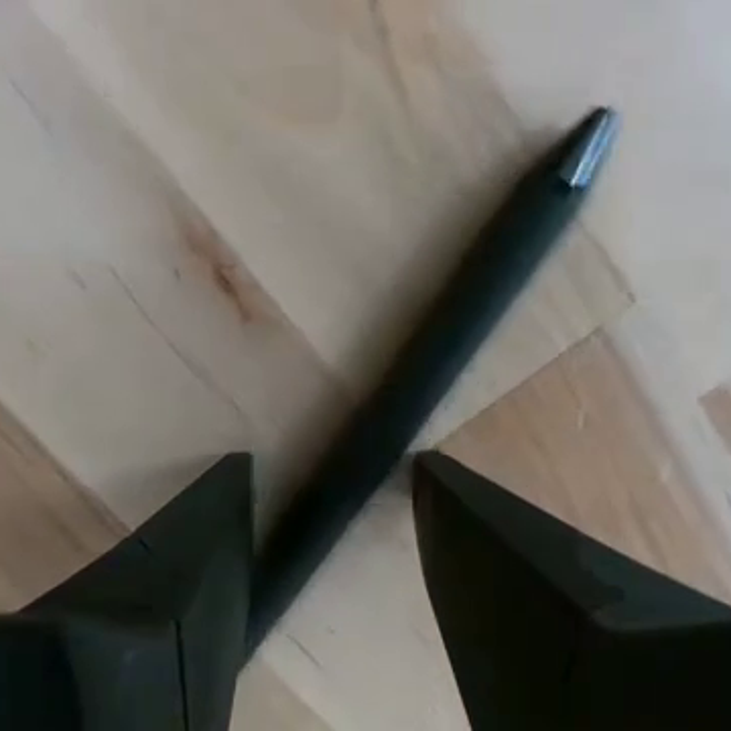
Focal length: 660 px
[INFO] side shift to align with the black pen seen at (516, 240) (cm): 2.4 to the right
